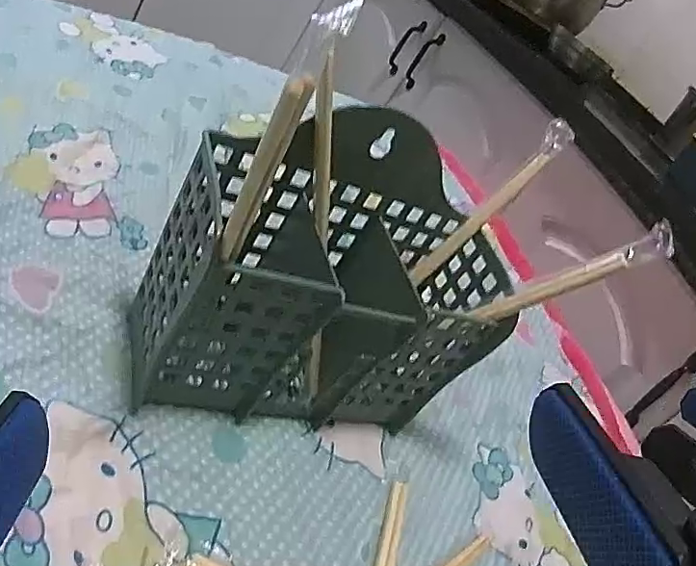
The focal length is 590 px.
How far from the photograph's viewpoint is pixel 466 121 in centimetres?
92.4

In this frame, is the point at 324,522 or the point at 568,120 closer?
the point at 324,522

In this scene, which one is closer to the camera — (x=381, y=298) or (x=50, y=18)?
(x=381, y=298)

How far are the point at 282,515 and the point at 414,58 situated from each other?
941 millimetres

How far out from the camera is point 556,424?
10.9 centimetres

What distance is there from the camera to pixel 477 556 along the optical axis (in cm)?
32.3

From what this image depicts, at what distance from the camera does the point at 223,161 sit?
26.7 centimetres

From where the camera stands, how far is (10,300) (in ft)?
0.864

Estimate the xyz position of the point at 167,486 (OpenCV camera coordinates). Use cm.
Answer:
(-8.0, 9.4, 25.1)

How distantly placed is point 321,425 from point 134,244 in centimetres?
15.6

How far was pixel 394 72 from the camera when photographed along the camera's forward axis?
1.088m

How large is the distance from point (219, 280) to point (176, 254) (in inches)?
1.68

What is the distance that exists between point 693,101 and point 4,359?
1155 millimetres

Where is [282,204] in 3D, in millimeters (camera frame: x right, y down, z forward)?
(-33, -39, 295)

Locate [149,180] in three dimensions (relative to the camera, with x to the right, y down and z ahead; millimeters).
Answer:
(-138, -71, 394)

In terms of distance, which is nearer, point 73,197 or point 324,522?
point 324,522

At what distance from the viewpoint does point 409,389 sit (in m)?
0.333

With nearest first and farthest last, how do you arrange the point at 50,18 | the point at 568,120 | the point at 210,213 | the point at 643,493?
the point at 643,493 → the point at 210,213 → the point at 50,18 → the point at 568,120

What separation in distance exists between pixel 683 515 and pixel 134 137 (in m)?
0.428

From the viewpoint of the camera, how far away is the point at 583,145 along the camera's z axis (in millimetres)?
723

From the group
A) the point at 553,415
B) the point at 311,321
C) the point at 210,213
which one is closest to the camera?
the point at 553,415

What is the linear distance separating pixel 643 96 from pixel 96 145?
1.248m

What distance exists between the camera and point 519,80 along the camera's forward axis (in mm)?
836
